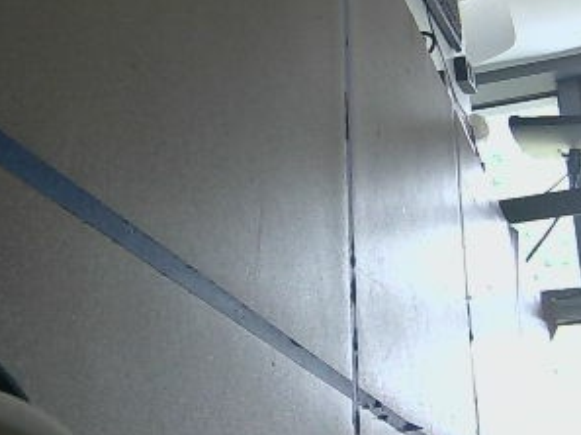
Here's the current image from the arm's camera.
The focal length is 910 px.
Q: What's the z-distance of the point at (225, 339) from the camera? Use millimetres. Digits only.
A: 373
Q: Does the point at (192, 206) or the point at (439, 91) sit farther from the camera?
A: point at (439, 91)
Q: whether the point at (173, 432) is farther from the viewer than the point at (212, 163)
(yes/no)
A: no
